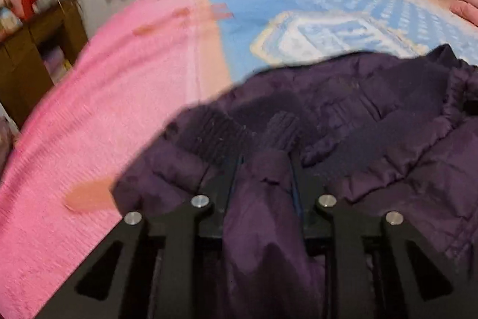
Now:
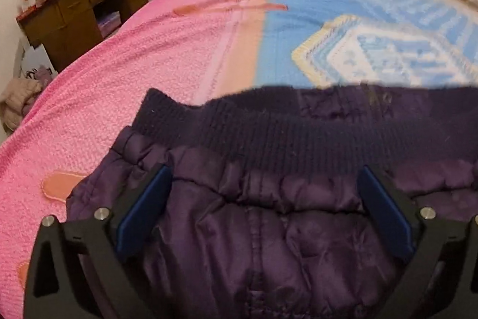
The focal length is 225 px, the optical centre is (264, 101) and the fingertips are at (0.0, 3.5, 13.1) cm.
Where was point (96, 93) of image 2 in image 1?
[92, 110]
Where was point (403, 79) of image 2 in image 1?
[342, 50]
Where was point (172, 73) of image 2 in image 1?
[158, 80]
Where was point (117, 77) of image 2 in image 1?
[107, 93]
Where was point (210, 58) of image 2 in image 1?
[185, 63]
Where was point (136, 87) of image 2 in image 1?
[129, 97]
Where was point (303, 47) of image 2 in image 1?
[257, 42]
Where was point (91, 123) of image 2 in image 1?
[98, 134]
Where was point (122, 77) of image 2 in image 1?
[113, 92]
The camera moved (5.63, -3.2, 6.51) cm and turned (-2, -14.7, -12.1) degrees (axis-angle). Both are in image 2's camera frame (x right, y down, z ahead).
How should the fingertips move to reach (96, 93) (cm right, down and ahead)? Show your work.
In image 1: (92, 110)
Lens distortion: large, but it mostly cancels out here
Without the rotation = (92, 110) rotated by (2, 14.7, 12.1) degrees = (172, 76)
Shift in x = 172 - 96 = 76 px
Pixels from centre = 172 - 264 = -92 px
Depth = (focal length × move right - pixels from centre × move ahead) / shift = (225 × 5.63 - (-92) × 6.51) / 76 = (1266.75 - (-598.92)) / 76 = 1865.67 / 76 = 24.5 cm
Right of the camera ≈ -22.9 cm
Down from the camera ≈ -1.1 cm
Offset = (right, down, depth) - fingertips = (-22.9, -1.1, 24.5) - (0.0, 3.5, 13.1) = (-22.9, -4.6, 11.4) cm
Between the fingers? no
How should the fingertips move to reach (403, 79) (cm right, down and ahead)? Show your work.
In image 1: (342, 50)
Lens distortion: too large to triangulate
Estimated depth ≈ 25.7 cm
Right of the camera ≈ 18.6 cm
Down from the camera ≈ -3.0 cm
Offset = (right, down, depth) - fingertips = (18.6, -3.0, 25.7) - (0.0, 3.5, 13.1) = (18.6, -6.5, 12.6) cm
Between the fingers? no
